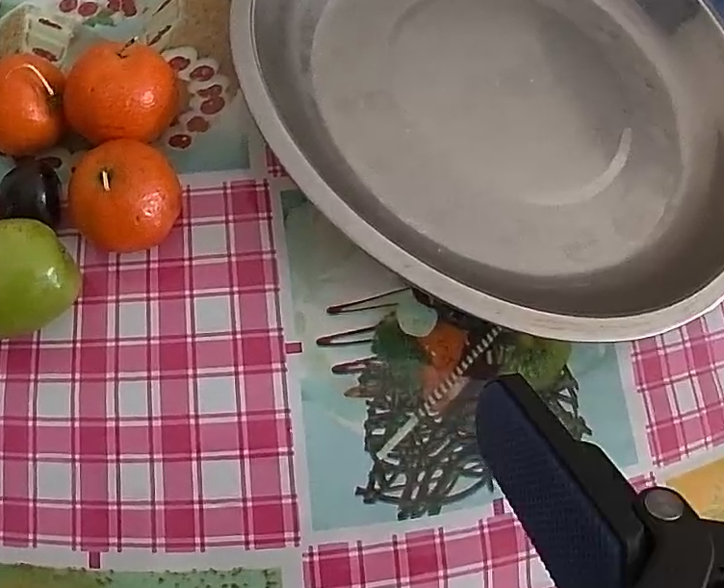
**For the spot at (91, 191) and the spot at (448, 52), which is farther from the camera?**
The spot at (448, 52).

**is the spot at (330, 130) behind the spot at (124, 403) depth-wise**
Yep

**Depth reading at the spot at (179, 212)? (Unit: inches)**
Roughly 6.9 in.

